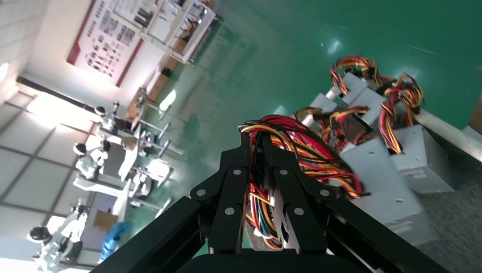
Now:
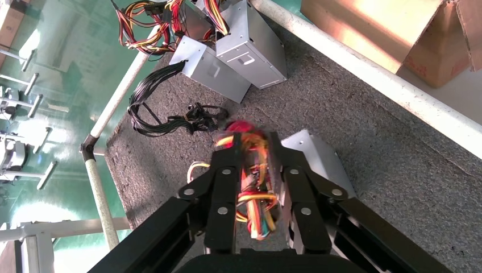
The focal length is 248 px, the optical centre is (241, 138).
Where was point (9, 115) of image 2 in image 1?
[145, 153]
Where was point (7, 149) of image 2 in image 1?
[140, 181]
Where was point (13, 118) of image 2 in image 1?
[147, 156]
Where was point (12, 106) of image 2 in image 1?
[148, 146]
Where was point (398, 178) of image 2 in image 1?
out of view
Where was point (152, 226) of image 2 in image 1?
on the gripper
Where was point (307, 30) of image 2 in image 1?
out of view
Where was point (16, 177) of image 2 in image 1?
[141, 205]
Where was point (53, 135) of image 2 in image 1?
[174, 175]
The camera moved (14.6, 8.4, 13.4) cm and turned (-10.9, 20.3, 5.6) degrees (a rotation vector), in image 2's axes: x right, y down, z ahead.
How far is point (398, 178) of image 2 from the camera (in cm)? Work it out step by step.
In image 1: out of view, so can't triangulate
Depth ≈ 36.2 cm
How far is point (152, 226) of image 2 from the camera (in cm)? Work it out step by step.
In image 1: it moves with the camera, so can't triangulate
Depth ≈ 8.8 cm
